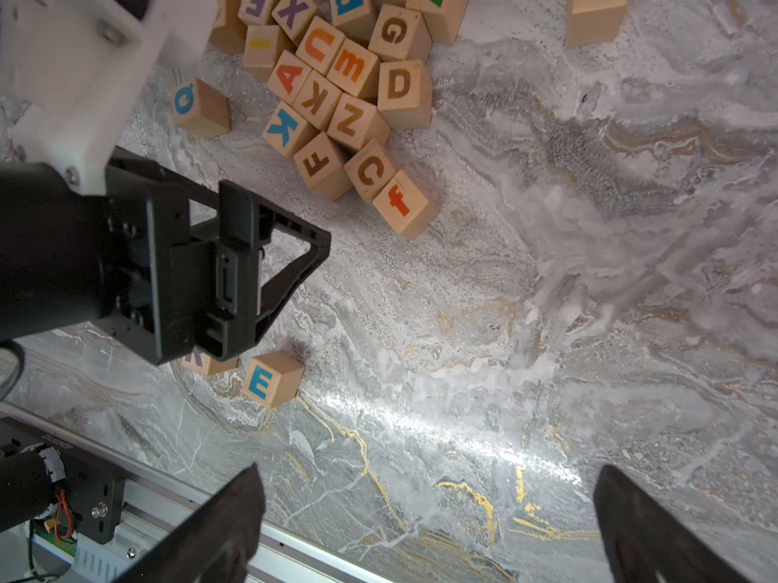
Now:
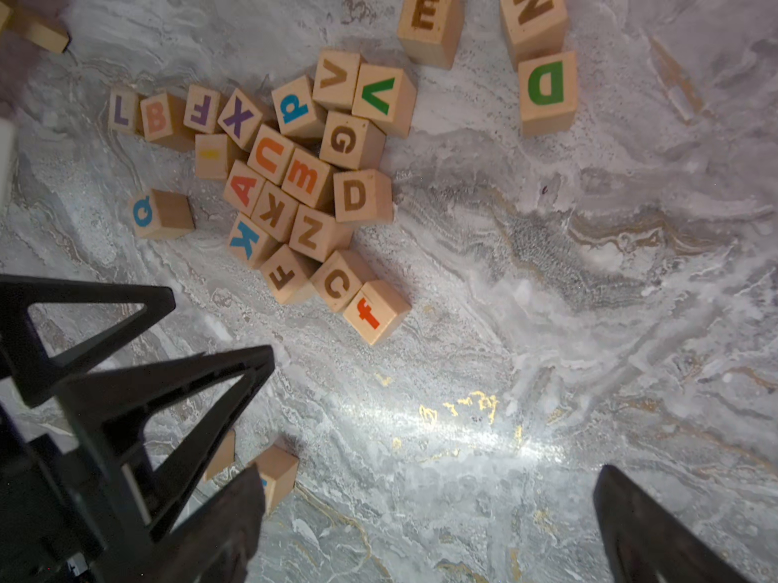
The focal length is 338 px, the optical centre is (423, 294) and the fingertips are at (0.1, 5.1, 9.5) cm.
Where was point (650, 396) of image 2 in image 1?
[676, 306]
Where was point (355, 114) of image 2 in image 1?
[409, 7]
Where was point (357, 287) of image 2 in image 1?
[391, 174]
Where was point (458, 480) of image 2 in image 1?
[469, 391]
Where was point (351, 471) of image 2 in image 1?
[357, 379]
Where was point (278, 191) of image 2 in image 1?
[323, 80]
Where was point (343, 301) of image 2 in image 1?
[375, 188]
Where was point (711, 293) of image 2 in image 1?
[744, 202]
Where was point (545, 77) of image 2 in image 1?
out of view
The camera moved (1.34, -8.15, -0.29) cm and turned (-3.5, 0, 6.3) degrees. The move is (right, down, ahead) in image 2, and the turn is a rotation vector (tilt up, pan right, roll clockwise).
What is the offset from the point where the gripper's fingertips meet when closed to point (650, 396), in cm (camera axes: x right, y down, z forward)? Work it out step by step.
Same point in image 1: (676, 306)
Lens distortion: small
Corrected for the turn = (676, 306) rotated by (3.5, 0, -6.3) degrees = (675, 257)
Shift in y = 257 − 396 = -139 px
Pixels from centre = 257 − 294 = -37 px
Depth = (focal length × move down − pixels from centre × move ahead) ÷ shift = (338 × (-8.15) − (-37) × (-0.29)) ÷ (-139) = (-2754.7 − 10.73) ÷ (-139) = -2765.43 ÷ (-139) = 19.9 cm
Right of the camera ≈ 13.4 cm
Down from the camera ≈ 5.6 cm
Offset = (right, down, depth) − fingertips = (13.4, 5.6, 19.9) − (0.1, 5.1, 9.5) = (13.3, 0.5, 10.4) cm
Would the fingertips close on that exact spot? no
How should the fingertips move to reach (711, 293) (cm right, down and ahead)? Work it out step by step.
Same point in image 1: (744, 202)
Lens distortion: small
Corrected for the turn = (744, 202) rotated by (3.5, 0, -6.3) degrees = (738, 144)
Shift in y = 144 − 293 = -149 px
Pixels from centre = 144 − 294 = -150 px
Depth = (focal length × move down − pixels from centre × move ahead) ÷ shift = (338 × (-8.15) − (-150) × (-0.29)) ÷ (-149) = (-2754.7 − 43.5) ÷ (-149) = -2798.2 ÷ (-149) = 18.8 cm
Right of the camera = (x − centre x) × depth ÷ focal length = (711 − 423) × 18.8 ÷ 338 = 16.0 cm
Down from the camera = (y − centre y) × depth ÷ focal length = (293 − 294) × 18.8 ÷ 338 = -0.1 cm
Offset = (right, down, depth) − fingertips = (16.0, -0.1, 18.8) − (0.1, 5.1, 9.5) = (15.9, -5.2, 9.3) cm
Would the fingertips close on that exact spot? no
